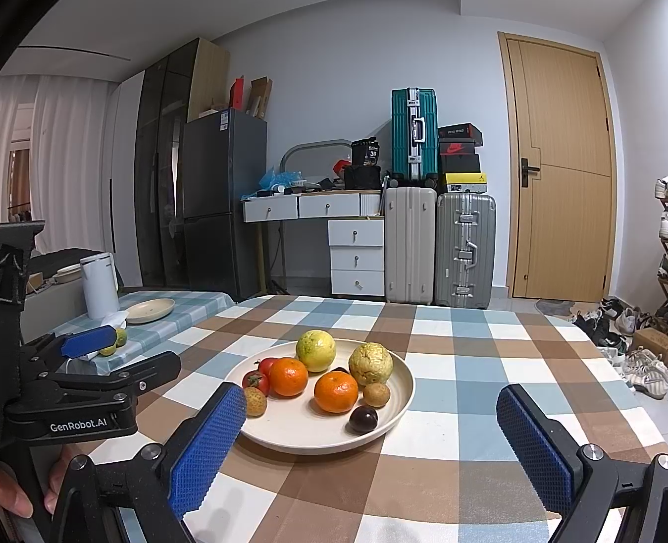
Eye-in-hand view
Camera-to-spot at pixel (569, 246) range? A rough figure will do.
1.8 m
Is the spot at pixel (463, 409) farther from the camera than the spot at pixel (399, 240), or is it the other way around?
the spot at pixel (399, 240)
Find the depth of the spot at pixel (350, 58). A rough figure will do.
2.0 m
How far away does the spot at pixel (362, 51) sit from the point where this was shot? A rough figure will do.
2.0 m
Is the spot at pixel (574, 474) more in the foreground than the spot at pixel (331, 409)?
yes
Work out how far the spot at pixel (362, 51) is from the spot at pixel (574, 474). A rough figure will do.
2.7 m
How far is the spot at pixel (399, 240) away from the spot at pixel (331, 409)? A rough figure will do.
1.6 m
